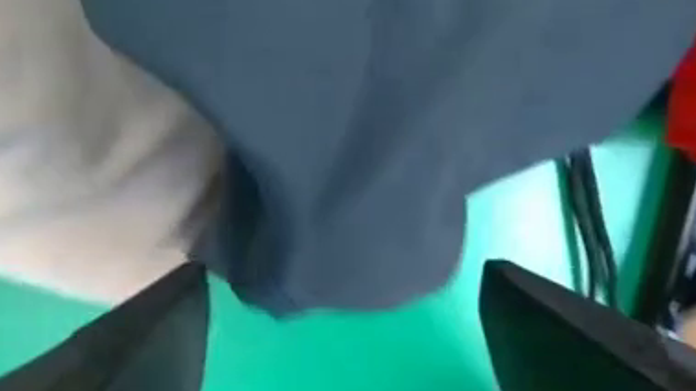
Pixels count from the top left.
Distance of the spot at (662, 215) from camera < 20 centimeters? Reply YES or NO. NO.
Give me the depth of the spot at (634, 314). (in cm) About 38.2 centimeters.
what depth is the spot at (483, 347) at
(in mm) About 297 millimeters.
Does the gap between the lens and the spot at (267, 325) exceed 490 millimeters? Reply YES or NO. NO.
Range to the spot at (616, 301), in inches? About 13.9 inches.
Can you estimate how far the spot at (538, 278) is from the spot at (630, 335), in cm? About 2.3 centimeters.
